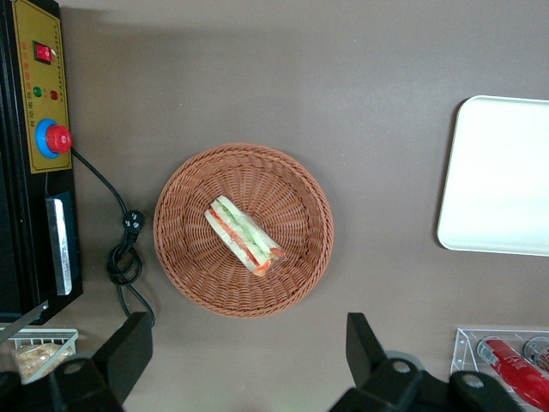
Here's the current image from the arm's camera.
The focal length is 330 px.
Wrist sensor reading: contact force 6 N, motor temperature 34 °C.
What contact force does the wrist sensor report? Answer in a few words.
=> 6 N
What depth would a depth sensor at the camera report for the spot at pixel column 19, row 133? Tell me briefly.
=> 0.437 m.
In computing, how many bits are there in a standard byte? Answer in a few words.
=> Eight bits
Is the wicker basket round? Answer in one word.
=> Yes
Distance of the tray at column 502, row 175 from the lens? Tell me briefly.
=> Roughly 0.573 m from the viewpoint.
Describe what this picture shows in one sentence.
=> A sandwich sits in a round wicker basket on a grey surface, with a white tray, a black and yellow machine, red cans and black gripper fingers around the edges.
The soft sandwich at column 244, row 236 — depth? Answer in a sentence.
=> I'd estimate 0.496 m.
